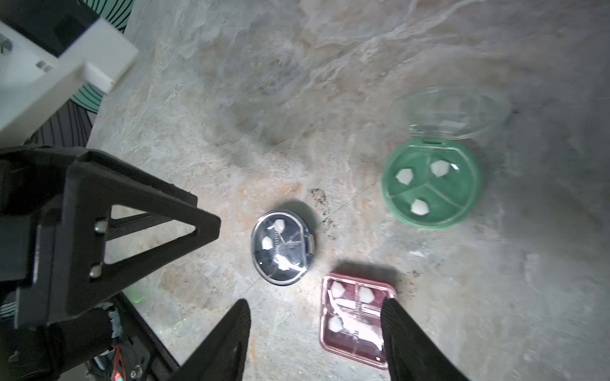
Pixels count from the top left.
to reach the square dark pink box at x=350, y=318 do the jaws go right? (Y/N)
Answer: Y
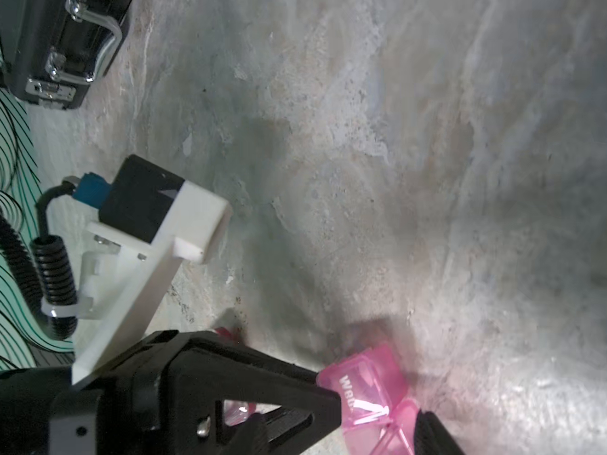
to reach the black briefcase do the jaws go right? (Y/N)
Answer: N
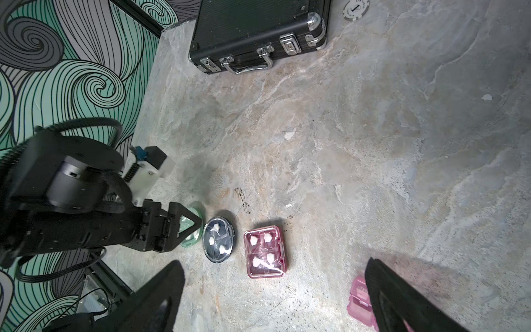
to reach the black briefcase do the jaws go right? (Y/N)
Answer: N
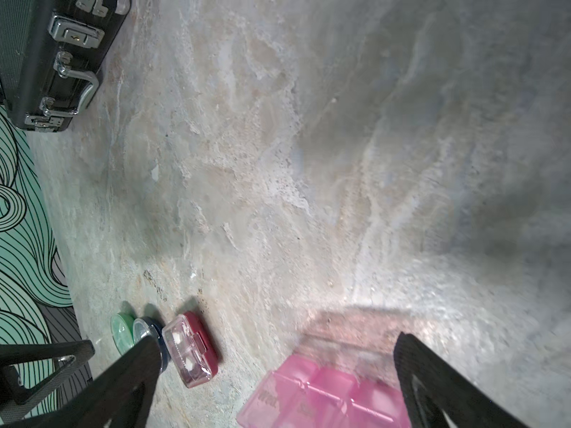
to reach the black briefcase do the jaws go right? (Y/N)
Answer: N
